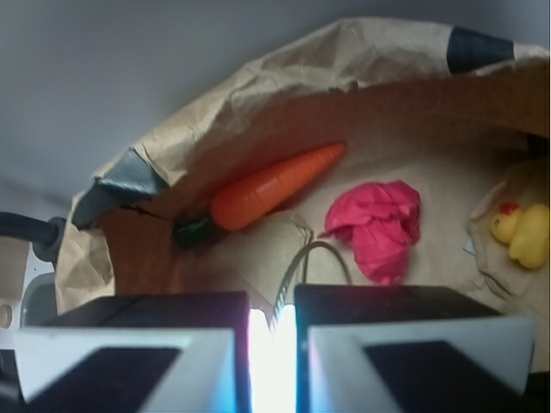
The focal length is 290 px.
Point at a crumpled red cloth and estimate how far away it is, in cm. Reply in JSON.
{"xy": [378, 223], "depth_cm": 14.8}
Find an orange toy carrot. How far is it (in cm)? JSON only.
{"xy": [275, 184], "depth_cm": 18.2}
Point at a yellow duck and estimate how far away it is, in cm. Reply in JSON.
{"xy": [523, 231], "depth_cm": 13.2}
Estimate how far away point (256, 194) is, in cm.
18.5
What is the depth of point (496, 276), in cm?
14.7
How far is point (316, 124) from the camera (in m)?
0.14
